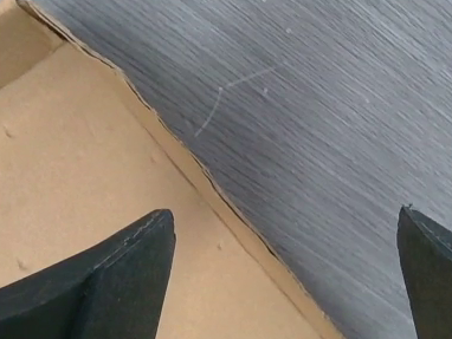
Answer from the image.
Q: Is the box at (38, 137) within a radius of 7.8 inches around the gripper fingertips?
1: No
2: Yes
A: 2
